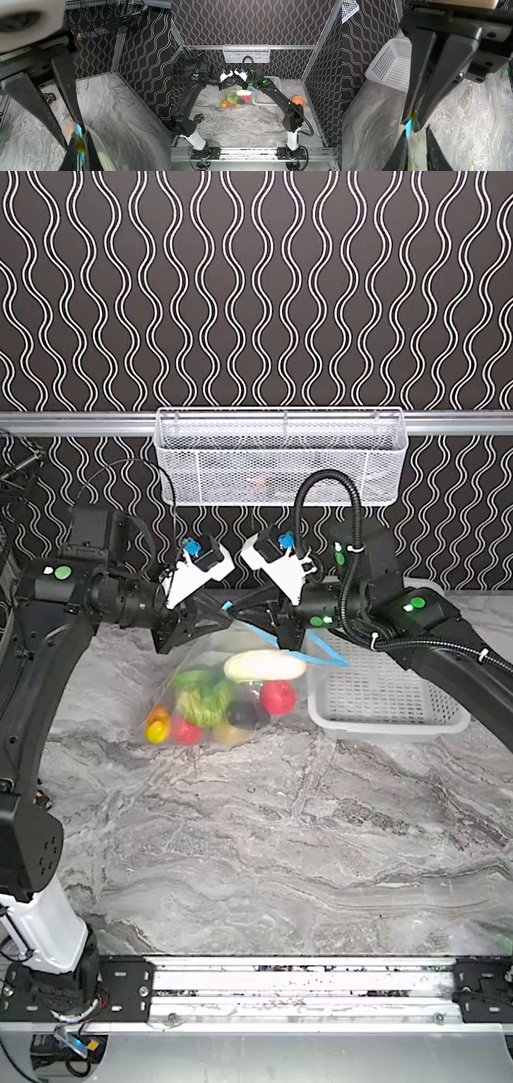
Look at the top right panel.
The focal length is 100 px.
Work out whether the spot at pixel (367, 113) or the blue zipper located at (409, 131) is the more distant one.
The spot at pixel (367, 113)
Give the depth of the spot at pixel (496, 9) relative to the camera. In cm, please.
~6.9 centimetres
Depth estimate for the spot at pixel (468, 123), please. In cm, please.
~41.6 centimetres
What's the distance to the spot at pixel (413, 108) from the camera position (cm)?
~8.9 centimetres
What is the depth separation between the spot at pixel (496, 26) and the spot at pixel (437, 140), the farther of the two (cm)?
~31.5 centimetres
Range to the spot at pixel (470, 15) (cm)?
~7.5 centimetres
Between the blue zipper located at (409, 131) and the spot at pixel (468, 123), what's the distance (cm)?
~39.0 centimetres
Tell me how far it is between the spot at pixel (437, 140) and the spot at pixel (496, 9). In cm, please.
~39.9 centimetres
